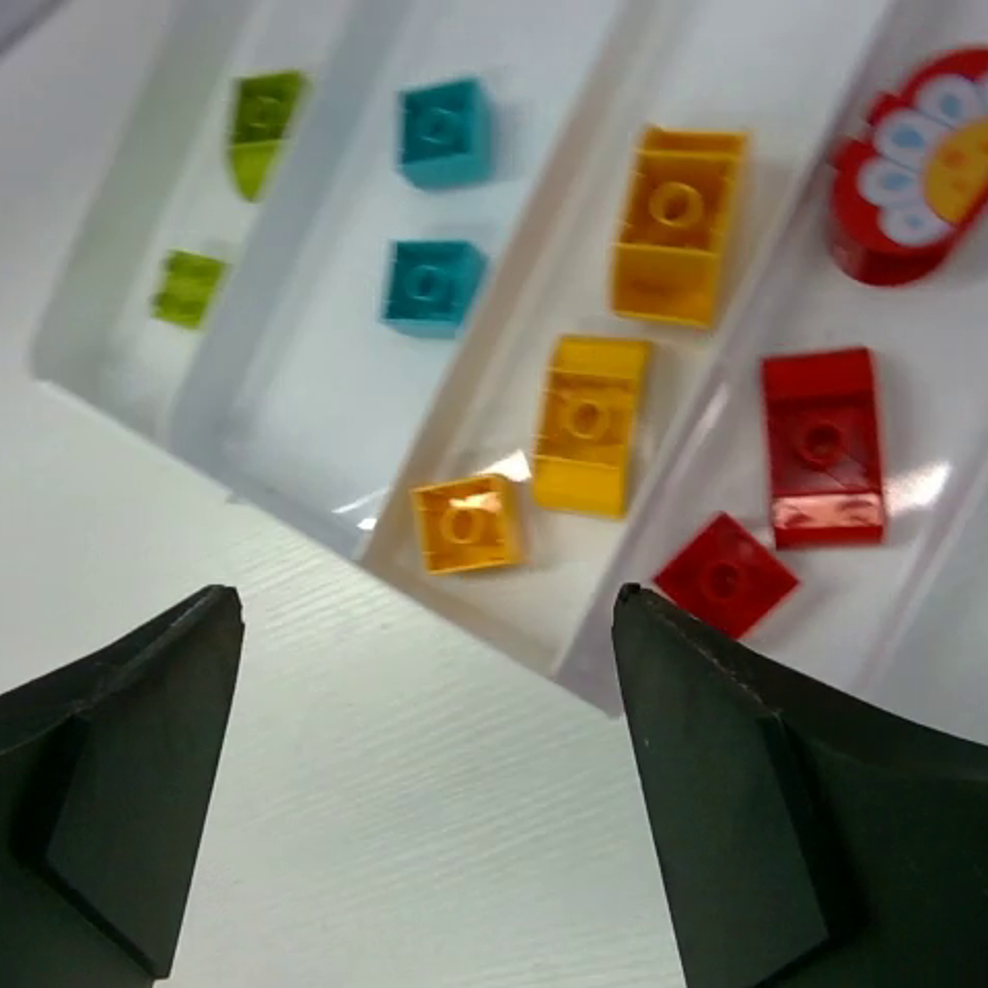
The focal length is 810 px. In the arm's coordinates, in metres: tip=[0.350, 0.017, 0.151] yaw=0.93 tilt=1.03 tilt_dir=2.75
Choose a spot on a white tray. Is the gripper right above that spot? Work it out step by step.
White tray: pixel (962, 340)
Where the gripper would land: (590, 598)
Error right in the image ≈ 0.116 m
Error up in the image ≈ 0.077 m
Image right, in the arm's axes = (cos(yaw), sin(yaw)) = (cos(0.93), sin(0.93)) = (0.598, 0.802)
Image up, in the arm's axes = (-sin(yaw), cos(yaw)) = (-0.802, 0.598)
Move = error right × image right + error up × image up = 0.116 × (0.598, 0.802) + 0.077 × (-0.802, 0.598) = (0.008, 0.139) m
Target = tip + move = (0.350, 0.017) + (0.008, 0.139) = (0.358, 0.156) m
Length of the move = √(0.008² + 0.139²) = 0.139 m
Lined up (within 0.02 m)? 0.139 ≥ 0.02, so no
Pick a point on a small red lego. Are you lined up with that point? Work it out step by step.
Small red lego: pixel (725, 577)
Where the gripper would land: (590, 598)
Error right in the image ≈ 0.044 m
Error up in the image ≈ 0.006 m
Image right, in the arm's axes = (cos(yaw), sin(yaw)) = (cos(0.93), sin(0.93)) = (0.598, 0.802)
Image up, in the arm's axes = (-sin(yaw), cos(yaw)) = (-0.802, 0.598)
Move = error right × image right + error up × image up = 0.044 × (0.598, 0.802) + 0.006 × (-0.802, 0.598) = (0.021, 0.039) m
Target = tip + move = (0.350, 0.017) + (0.021, 0.039) = (0.371, 0.056) m
Length of the move = √(0.021² + 0.039²) = 0.044 m
Lined up (within 0.02 m)? 0.044 ≥ 0.02, so no
